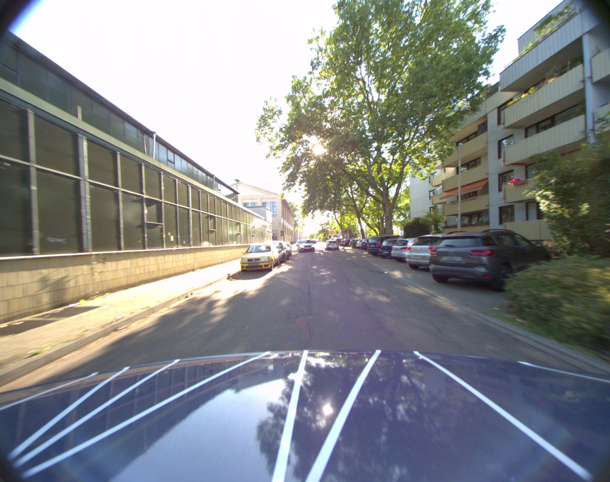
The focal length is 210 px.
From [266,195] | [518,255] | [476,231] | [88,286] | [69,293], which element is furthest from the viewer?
[266,195]

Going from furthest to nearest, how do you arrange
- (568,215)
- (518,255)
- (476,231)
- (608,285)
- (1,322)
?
(476,231)
(568,215)
(518,255)
(1,322)
(608,285)

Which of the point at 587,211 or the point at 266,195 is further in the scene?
the point at 266,195

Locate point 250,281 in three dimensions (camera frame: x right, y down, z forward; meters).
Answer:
(-2.36, 1.63, 9.15)

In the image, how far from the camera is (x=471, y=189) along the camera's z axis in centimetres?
2028

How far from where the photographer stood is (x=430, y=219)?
91.0 ft

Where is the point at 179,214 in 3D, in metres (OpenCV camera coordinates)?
(-5.76, -1.33, 9.76)

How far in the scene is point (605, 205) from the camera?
24.3ft

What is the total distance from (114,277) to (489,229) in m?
25.3

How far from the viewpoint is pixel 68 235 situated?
5.16m

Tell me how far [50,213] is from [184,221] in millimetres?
5342

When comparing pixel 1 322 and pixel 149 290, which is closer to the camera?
pixel 1 322

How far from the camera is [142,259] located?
738 cm

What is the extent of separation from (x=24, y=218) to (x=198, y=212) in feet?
23.6

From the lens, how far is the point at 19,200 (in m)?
4.32

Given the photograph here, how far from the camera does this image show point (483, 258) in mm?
5595

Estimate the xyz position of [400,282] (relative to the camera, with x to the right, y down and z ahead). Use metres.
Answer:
(3.68, 1.51, 8.33)

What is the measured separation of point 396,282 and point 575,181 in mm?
7919

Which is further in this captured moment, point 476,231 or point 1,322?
point 476,231

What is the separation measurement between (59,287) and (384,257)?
1552 centimetres

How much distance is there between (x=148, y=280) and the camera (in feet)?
24.9

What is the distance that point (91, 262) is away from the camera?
18.5ft

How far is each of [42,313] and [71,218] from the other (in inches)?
86.6
